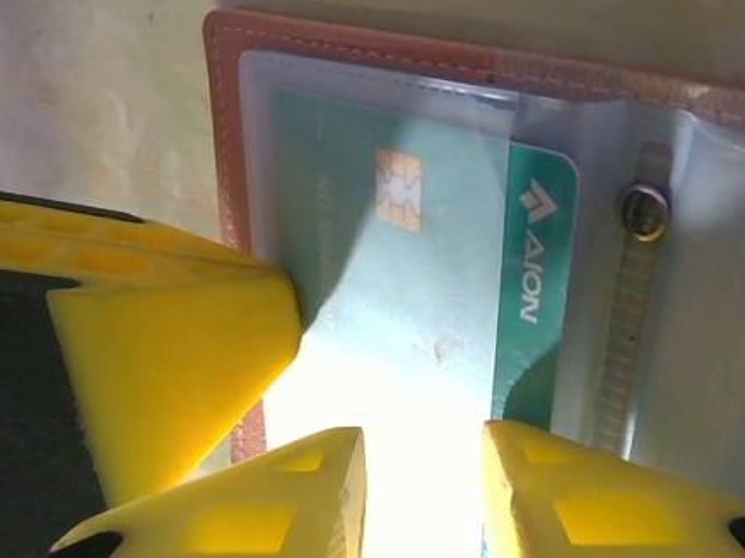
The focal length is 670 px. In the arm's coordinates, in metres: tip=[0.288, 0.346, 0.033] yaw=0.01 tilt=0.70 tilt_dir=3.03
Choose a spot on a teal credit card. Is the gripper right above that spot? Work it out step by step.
Teal credit card: pixel (424, 232)
Where the gripper would land: (462, 421)
Offset right in the image: about -0.006 m
Offset up in the image: about 0.029 m
Image right, in the arm's axes = (cos(yaw), sin(yaw)) = (cos(0.01), sin(0.01)) = (1.000, 0.010)
Image up, in the arm's axes = (-sin(yaw), cos(yaw)) = (-0.010, 1.000)
Move = offset right * image right + offset up * image up = -0.006 * (1.000, 0.010) + 0.029 * (-0.010, 1.000) = (-0.006, 0.029) m
Goal = tip + move = (0.288, 0.346) + (-0.006, 0.029) = (0.282, 0.375) m
Distance to move = sqrt((-0.006)^2 + 0.029^2) = 0.030 m
Lined up (within 0.02 m)? 0.030 >= 0.02, so no
